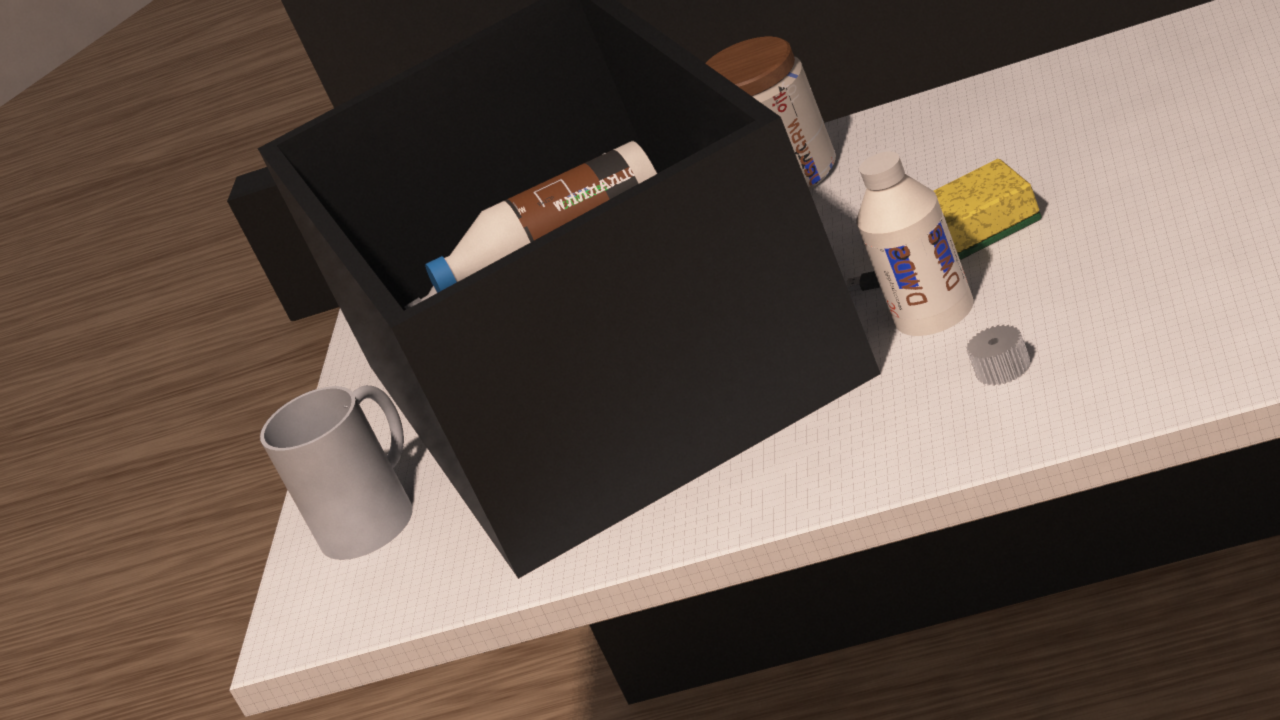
depth of the gear at 998,355	6 ft
sensor-to-mug at 340,469 distance	6 ft
the bottle at 911,249 distance from lens	6 ft
